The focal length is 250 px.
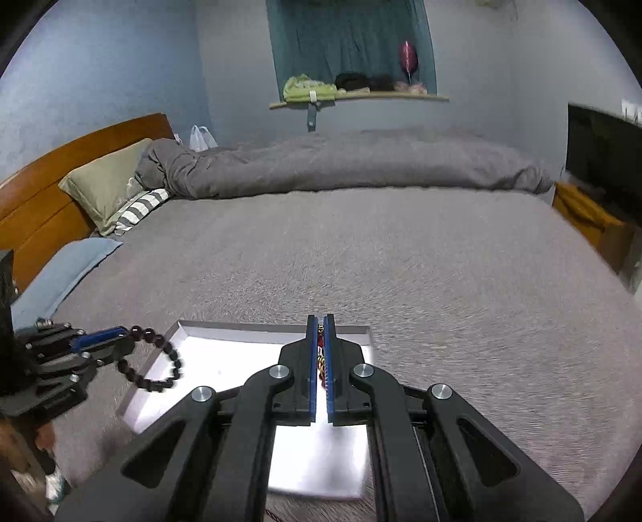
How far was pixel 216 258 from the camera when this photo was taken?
52.4cm

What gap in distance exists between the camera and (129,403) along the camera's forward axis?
211 millimetres

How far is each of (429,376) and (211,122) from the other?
261.2 cm

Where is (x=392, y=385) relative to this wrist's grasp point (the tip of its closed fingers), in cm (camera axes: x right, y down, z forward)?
(2.4, 0.4, -5.7)

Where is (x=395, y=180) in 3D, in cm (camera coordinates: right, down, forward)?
(23.8, -25.5, 70.5)

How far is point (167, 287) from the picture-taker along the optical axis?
0.459 meters

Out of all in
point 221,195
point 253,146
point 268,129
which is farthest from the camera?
point 268,129

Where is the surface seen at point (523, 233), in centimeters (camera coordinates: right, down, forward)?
(46.8, -6.9, 41.7)

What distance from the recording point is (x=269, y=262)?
48.0 centimetres

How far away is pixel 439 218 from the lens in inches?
20.57

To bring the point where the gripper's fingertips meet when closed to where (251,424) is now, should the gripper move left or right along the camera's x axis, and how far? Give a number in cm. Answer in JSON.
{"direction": "left", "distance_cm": 2.0}

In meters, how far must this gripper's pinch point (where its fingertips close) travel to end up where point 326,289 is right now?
0.262

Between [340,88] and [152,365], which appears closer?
[152,365]

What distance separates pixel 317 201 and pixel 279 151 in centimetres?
41.4

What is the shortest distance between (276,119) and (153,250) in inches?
73.56

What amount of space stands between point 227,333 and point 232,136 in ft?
7.716

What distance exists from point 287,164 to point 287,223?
0.995ft

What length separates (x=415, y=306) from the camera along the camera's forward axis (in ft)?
1.077

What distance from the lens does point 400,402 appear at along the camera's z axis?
64 mm

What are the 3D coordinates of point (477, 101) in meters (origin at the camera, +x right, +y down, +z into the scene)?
(1.419, -1.440, 1.494)

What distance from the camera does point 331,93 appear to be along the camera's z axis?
175.5 cm

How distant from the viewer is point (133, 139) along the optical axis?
43.01 inches

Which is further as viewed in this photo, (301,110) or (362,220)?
(301,110)

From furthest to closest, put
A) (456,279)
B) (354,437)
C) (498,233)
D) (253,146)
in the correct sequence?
(253,146), (498,233), (456,279), (354,437)

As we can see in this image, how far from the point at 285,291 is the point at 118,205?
1043 millimetres

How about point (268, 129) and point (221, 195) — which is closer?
point (221, 195)

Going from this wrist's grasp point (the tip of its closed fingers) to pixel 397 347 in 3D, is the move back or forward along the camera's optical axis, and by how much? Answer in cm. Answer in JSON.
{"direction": "forward", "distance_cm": 14.9}
